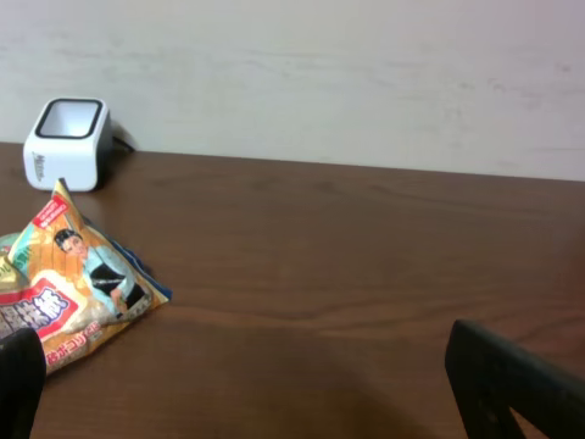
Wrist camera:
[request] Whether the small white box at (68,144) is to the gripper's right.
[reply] No
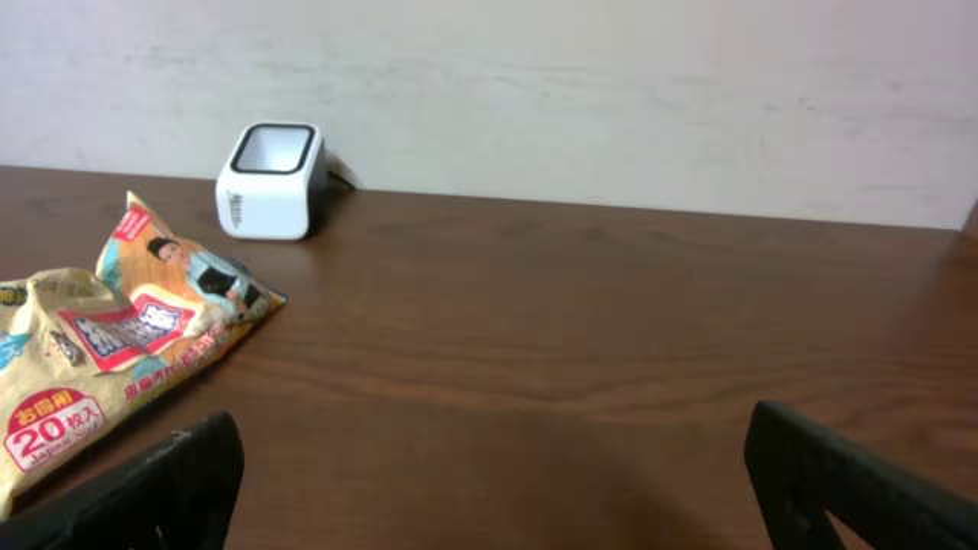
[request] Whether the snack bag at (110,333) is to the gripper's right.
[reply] No
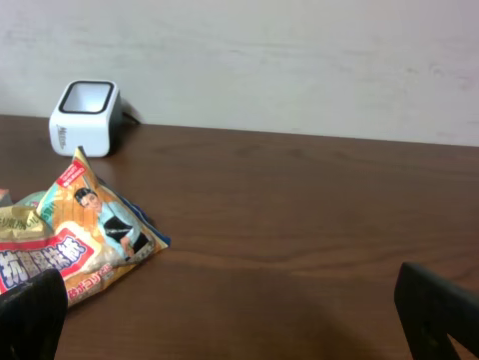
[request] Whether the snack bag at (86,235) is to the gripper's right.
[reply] No
